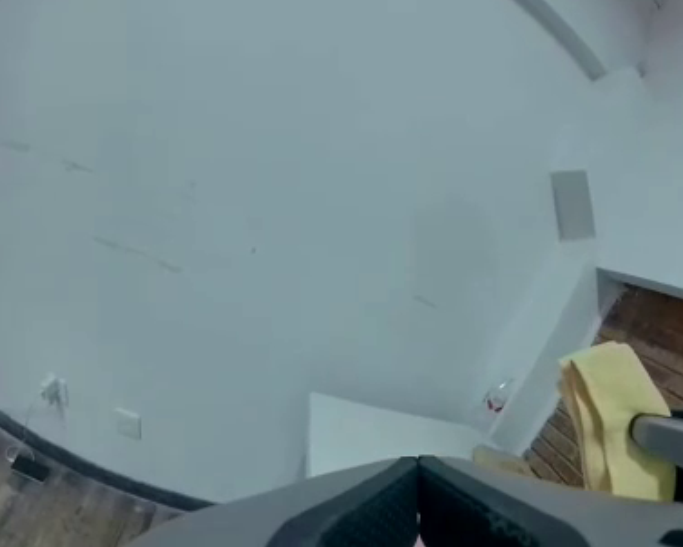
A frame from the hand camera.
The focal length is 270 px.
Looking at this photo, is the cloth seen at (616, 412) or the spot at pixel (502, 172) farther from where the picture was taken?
spot at pixel (502, 172)
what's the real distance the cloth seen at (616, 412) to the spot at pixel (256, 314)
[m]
0.731
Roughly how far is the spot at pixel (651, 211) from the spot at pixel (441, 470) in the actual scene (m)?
1.008
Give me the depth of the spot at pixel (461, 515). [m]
0.059
